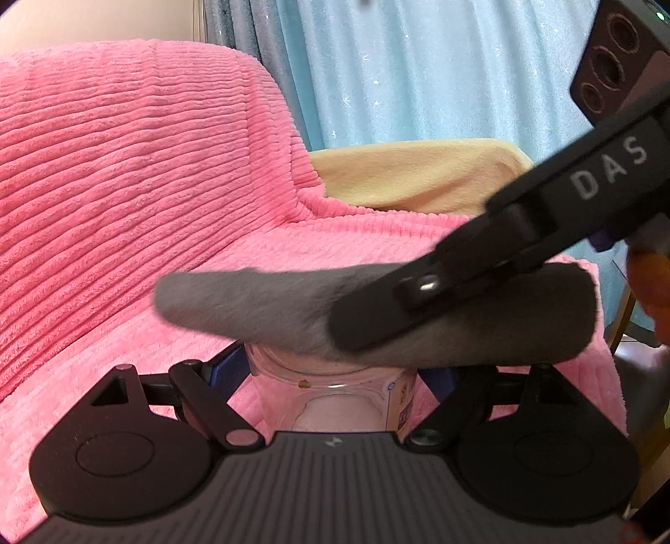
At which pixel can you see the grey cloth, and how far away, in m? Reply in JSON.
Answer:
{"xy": [268, 306], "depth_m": 0.123}

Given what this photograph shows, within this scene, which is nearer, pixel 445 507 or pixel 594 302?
pixel 445 507

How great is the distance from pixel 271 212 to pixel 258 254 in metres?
0.157

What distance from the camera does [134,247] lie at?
35.2 cm

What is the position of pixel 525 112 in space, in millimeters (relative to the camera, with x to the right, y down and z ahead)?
(432, -380, 570)

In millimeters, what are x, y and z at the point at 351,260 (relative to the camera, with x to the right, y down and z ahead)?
(16, -21, 428)

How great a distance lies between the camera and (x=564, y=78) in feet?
1.585

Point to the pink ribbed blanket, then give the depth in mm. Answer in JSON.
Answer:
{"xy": [126, 188], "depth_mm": 329}

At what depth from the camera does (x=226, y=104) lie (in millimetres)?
500

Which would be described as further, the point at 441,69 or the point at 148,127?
the point at 441,69

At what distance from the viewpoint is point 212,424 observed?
6.5cm

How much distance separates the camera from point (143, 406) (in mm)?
65

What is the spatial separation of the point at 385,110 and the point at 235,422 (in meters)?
0.760

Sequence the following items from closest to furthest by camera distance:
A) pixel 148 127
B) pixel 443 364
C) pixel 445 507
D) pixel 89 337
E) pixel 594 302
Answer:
pixel 445 507
pixel 594 302
pixel 443 364
pixel 89 337
pixel 148 127

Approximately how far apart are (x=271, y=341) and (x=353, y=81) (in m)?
0.733

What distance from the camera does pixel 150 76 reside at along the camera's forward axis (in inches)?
13.62

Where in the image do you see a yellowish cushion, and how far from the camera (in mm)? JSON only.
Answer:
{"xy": [419, 172], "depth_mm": 575}

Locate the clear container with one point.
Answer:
(335,391)

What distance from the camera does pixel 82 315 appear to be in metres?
0.286

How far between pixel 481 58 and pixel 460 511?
2.703 ft

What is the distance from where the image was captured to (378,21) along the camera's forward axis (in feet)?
1.926
